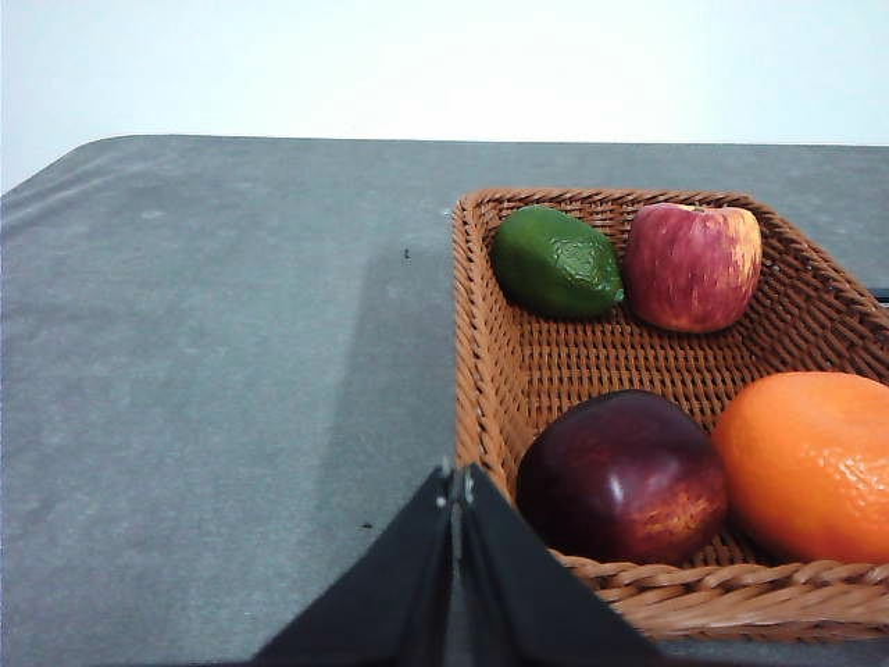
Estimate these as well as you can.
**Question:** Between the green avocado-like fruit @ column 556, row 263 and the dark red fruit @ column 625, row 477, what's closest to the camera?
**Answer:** dark red fruit

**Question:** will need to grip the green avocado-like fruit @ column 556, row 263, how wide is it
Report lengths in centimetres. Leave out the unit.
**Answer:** 5.8

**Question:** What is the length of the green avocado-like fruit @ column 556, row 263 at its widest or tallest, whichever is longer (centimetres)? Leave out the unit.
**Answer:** 8.1

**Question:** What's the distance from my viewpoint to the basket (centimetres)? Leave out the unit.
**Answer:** 24.5

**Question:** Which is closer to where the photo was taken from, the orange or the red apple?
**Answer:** orange

